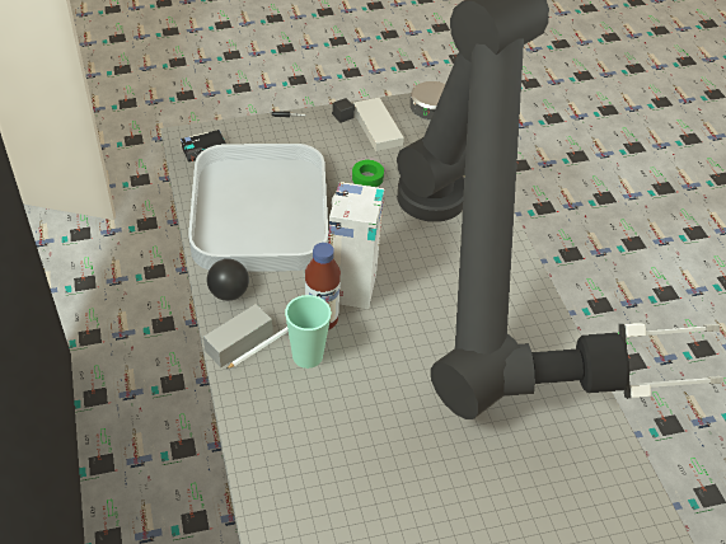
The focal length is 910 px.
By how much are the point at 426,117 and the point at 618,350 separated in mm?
685

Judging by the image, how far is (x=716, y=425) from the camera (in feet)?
6.884

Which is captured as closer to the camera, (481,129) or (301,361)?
(481,129)

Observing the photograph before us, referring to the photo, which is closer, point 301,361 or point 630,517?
point 630,517

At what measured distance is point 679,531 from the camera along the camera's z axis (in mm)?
1211

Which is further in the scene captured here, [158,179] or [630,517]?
[158,179]

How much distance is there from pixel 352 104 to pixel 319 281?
0.529m

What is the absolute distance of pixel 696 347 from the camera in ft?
7.363

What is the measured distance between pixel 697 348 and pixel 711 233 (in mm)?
415

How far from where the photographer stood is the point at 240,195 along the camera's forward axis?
158.9cm

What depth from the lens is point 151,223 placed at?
2431 mm

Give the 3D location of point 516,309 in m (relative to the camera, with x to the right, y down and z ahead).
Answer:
(0.241, 0.059, 1.450)

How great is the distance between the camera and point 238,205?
1571 millimetres

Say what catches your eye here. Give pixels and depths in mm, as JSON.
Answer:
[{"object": "cup", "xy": [308, 340], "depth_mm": 1288}, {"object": "block", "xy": [342, 109], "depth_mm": 1717}, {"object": "tray", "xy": [258, 206], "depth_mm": 1572}]

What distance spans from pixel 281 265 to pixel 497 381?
16.60 inches

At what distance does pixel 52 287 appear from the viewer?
2261mm

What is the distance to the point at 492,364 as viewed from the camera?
1234mm

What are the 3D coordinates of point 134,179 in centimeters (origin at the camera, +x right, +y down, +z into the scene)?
(-65.0, -26.2, 254.2)
